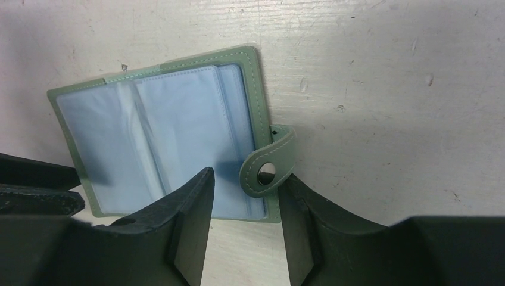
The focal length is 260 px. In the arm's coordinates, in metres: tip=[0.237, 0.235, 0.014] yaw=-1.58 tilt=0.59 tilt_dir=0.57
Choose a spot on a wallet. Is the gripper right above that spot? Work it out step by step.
Wallet: pixel (164, 120)
Where the gripper would land: (246, 172)
Offset right in the image ~ -0.056 m
Offset up in the image ~ 0.024 m
Image right, in the arm's axes = (cos(yaw), sin(yaw)) = (cos(-1.58), sin(-1.58)) = (-0.009, -1.000)
Image up, in the arm's axes = (-sin(yaw), cos(yaw)) = (1.000, -0.009)
Move = offset right * image right + offset up * image up = -0.056 * (-0.009, -1.000) + 0.024 * (1.000, -0.009) = (0.025, 0.056) m
New position = tip + move = (0.237, 0.235) + (0.025, 0.056) = (0.262, 0.291) m
Length of the move = sqrt(0.025**2 + 0.056**2) = 0.061 m
Lined up (within 0.02 m)? 0.061 >= 0.02, so no
